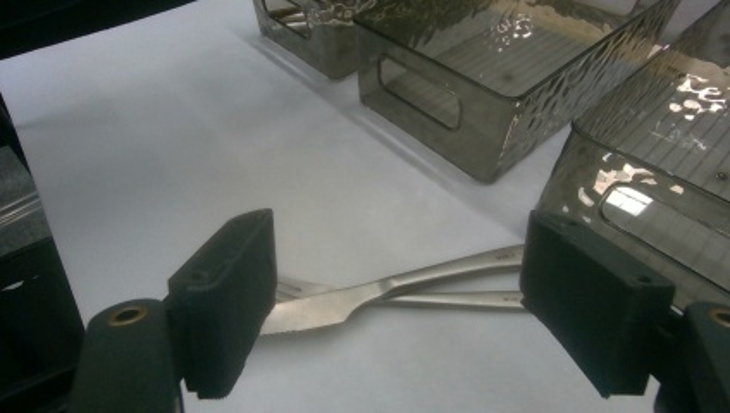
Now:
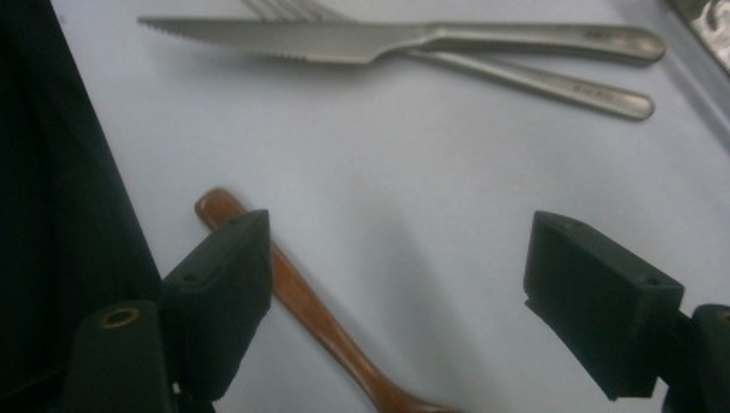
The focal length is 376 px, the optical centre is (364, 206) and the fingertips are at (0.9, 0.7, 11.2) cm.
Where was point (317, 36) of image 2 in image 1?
[302, 309]
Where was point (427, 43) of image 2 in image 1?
[386, 293]
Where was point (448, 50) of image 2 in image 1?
[403, 294]
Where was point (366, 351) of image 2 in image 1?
out of view
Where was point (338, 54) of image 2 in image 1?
[320, 321]
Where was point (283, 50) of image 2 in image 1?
[276, 328]
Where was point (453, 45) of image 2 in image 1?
[406, 289]
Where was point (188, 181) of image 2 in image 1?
out of view
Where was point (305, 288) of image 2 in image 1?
out of view
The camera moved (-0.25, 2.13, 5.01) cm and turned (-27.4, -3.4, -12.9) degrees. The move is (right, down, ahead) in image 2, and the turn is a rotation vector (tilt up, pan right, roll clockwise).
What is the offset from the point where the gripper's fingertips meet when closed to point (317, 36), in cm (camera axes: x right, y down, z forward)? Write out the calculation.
Same point in image 1: (302, 309)
Lens distortion: small
Corrected for the turn = (302, 309) rotated by (27.4, 3.4, 12.9) degrees = (325, 113)
Shift in y = 113 - 36 = 77 px
Pixels from centre = 113 - 206 = -93 px
Depth = (focal length * move down - pixels from centre * move ahead) / shift = (376 * 2.13 - (-93) * 5.01) / 77 = (800.88 - (-465.93)) / 77 = 1266.81 / 77 = 16.5 cm
Right of the camera = (x - centre x) * depth / focal length = (317 - 364) * 16.5 / 376 = -2.1 cm
Down from the camera = (y - centre y) * depth / focal length = (36 - 206) * 16.5 / 376 = -7.5 cm
From the fingertips = (right, down, depth) - fingertips = (-2.1, -7.5, 16.5) - (0.9, 0.7, 11.2) = (-3.0, -8.2, 5.3) cm
Is that point where the fingertips would close? no
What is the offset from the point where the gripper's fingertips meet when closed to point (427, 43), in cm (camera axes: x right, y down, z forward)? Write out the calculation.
Same point in image 1: (386, 293)
Lens distortion: small
Corrected for the turn = (386, 293) rotated by (27.4, 3.4, 12.9) degrees = (409, 117)
Shift in y = 117 - 43 = 74 px
Pixels from centre = 117 - 206 = -89 px
Depth = (focal length * move down - pixels from centre * move ahead) / shift = (376 * 2.13 - (-89) * 5.01) / 74 = (800.88 - (-445.89)) / 74 = 1246.77 / 74 = 16.8 cm
Right of the camera = (x - centre x) * depth / focal length = (427 - 364) * 16.8 / 376 = 2.8 cm
Down from the camera = (y - centre y) * depth / focal length = (43 - 206) * 16.8 / 376 = -7.3 cm
From the fingertips = (right, down, depth) - fingertips = (2.8, -7.3, 16.8) - (0.9, 0.7, 11.2) = (1.9, -8.0, 5.6) cm
Is that point where the fingertips would close? no
